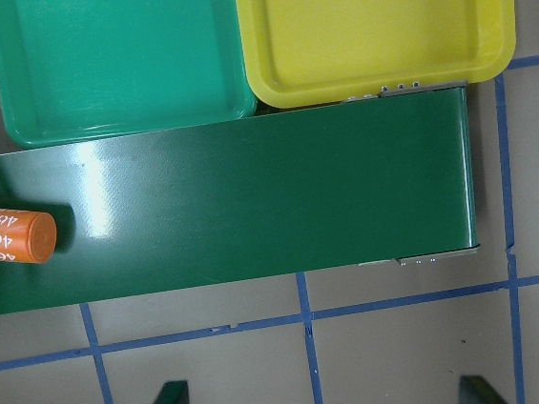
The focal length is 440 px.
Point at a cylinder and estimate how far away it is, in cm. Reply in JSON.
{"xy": [15, 235], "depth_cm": 38.5}
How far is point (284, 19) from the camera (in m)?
0.450
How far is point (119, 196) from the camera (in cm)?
41.0
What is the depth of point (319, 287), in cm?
50.4
